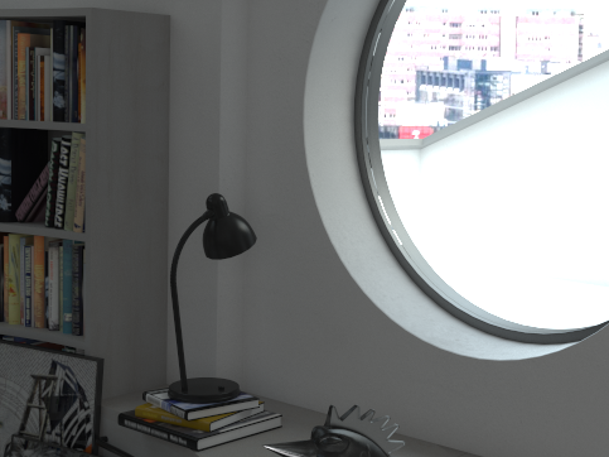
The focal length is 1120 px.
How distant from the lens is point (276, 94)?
3932mm

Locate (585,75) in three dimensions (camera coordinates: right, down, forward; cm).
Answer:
(584, -319, 2278)

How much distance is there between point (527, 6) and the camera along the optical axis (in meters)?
33.3

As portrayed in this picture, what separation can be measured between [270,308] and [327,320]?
28cm

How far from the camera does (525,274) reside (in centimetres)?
2325

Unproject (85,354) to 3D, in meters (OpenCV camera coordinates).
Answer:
(-0.76, 0.44, 4.00)

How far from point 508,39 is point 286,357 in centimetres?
3075

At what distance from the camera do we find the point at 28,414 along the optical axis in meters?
4.12

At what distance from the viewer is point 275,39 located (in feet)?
12.9

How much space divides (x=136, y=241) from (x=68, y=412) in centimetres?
64

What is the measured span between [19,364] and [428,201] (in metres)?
20.1

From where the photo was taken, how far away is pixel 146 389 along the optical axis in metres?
4.18

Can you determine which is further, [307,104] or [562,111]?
[562,111]

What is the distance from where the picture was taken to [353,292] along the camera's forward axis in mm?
3744

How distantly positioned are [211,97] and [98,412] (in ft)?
3.79

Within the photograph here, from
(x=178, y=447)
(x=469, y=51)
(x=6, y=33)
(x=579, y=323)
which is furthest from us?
(x=469, y=51)

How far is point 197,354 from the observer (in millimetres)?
4125

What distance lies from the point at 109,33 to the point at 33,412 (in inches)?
53.8

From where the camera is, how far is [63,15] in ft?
12.9

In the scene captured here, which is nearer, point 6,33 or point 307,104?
point 307,104

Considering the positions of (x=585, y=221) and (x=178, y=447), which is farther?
(x=585, y=221)

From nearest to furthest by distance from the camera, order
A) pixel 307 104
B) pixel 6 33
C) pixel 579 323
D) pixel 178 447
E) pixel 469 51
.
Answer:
pixel 178 447 < pixel 307 104 < pixel 6 33 < pixel 579 323 < pixel 469 51

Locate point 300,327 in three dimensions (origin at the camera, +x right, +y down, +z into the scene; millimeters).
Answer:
(-11, 345, 3930)
